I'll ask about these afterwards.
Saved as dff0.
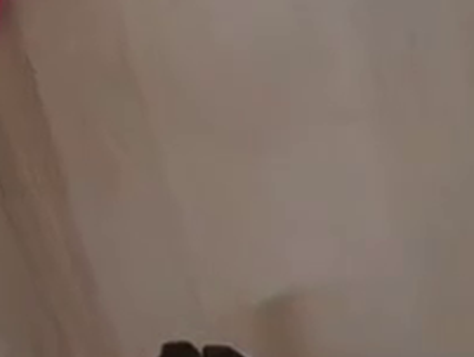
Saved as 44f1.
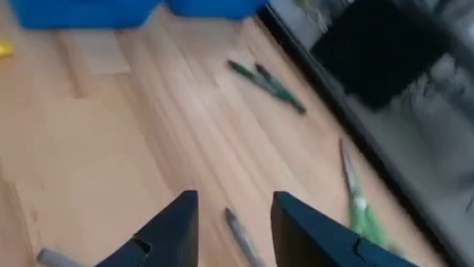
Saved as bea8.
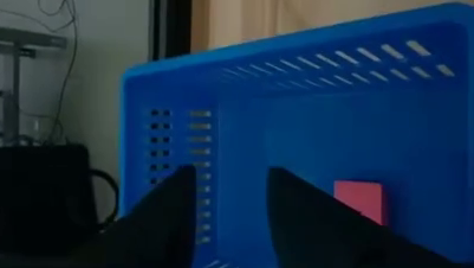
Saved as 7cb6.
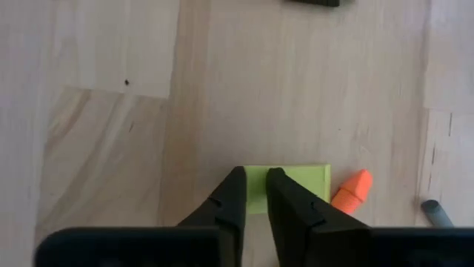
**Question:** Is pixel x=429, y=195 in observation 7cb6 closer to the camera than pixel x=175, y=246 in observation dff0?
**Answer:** yes

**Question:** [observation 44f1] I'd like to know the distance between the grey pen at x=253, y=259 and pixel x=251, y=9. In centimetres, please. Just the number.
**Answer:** 34.7

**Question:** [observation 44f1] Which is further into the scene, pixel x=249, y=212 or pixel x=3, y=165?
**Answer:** pixel x=249, y=212

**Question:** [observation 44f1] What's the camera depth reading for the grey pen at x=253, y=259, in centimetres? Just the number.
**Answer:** 29.3

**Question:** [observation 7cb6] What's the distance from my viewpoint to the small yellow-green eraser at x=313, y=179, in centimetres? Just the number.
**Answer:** 9.4

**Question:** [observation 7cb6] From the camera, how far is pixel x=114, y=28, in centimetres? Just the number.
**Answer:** 8.1

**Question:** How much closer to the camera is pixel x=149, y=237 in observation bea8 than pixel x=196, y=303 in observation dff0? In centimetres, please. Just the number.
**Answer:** 10.9

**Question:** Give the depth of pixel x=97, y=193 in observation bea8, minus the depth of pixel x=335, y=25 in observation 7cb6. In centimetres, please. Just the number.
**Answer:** 192.7

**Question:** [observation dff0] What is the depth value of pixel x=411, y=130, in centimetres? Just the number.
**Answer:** 17.5

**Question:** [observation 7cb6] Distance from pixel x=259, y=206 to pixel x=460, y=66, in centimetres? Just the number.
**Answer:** 12.2

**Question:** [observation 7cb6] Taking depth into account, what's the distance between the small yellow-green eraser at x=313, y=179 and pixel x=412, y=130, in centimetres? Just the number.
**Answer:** 5.9

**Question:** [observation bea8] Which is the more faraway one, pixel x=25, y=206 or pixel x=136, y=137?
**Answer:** pixel x=25, y=206

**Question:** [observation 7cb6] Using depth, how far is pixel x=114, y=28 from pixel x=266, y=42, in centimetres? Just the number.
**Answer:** 5.5

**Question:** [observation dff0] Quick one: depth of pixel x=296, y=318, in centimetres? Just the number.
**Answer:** 18.0

